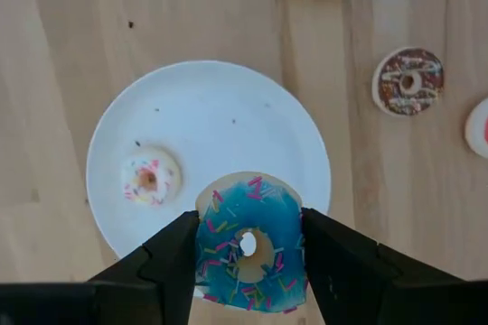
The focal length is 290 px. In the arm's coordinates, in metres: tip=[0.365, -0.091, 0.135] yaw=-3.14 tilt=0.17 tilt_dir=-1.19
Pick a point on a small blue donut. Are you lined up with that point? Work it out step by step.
Small blue donut: at (254, 207)
Spot straight below the gripper: (246, 216)
Gap right in the image ≈ 0.002 m
Gap up in the image ≈ 0.009 m
Image right, in the arm's axes = (cos(yaw), sin(yaw)) = (cos(-3.14), sin(-3.14)) = (-1.000, -0.002)
Image up, in the arm's axes = (-sin(yaw), cos(yaw)) = (0.002, -1.000)
Move = gap right * image right + gap up * image up = 0.002 * (-1.000, -0.002) + 0.009 * (0.002, -1.000) = (-0.002, -0.009) m
Goal = tip + move = (0.365, -0.091) + (-0.002, -0.009) = (0.363, -0.100) m
Distance to move = sqrt((-0.002)^2 + (-0.009)^2) = 0.009 m
Lined up (within 0.02 m)? 0.009 < 0.02, so yes
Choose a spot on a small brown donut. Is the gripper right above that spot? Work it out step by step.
Small brown donut: at (408, 75)
Spot straight below the gripper: (246, 216)
Gap right in the image ≈ 0.117 m
Gap up in the image ≈ 0.062 m
Image right, in the arm's axes = (cos(yaw), sin(yaw)) = (cos(-3.14), sin(-3.14)) = (-1.000, -0.002)
Image up, in the arm's axes = (-sin(yaw), cos(yaw)) = (0.002, -1.000)
Move = gap right * image right + gap up * image up = 0.117 * (-1.000, -0.002) + 0.062 * (0.002, -1.000) = (-0.117, -0.062) m
Goal = tip + move = (0.365, -0.091) + (-0.117, -0.062) = (0.248, -0.153) m
Distance to move = sqrt((-0.117)^2 + (-0.062)^2) = 0.132 m
Lined up (within 0.02 m)? 0.132 >= 0.02, so no
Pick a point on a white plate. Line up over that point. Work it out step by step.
White plate: at (203, 108)
Spot straight below the gripper: (246, 216)
Gap right in the image ≈ -0.032 m
Gap up in the image ≈ 0.039 m
Image right, in the arm's axes = (cos(yaw), sin(yaw)) = (cos(-3.14), sin(-3.14)) = (-1.000, -0.002)
Image up, in the arm's axes = (-sin(yaw), cos(yaw)) = (0.002, -1.000)
Move = gap right * image right + gap up * image up = -0.032 * (-1.000, -0.002) + 0.039 * (0.002, -1.000) = (0.032, -0.039) m
Goal = tip + move = (0.365, -0.091) + (0.032, -0.039) = (0.397, -0.130) m
Distance to move = sqrt(0.032^2 + (-0.039)^2) = 0.050 m
Lined up to begin with (within 0.02 m)? 0.050 >= 0.02, so no
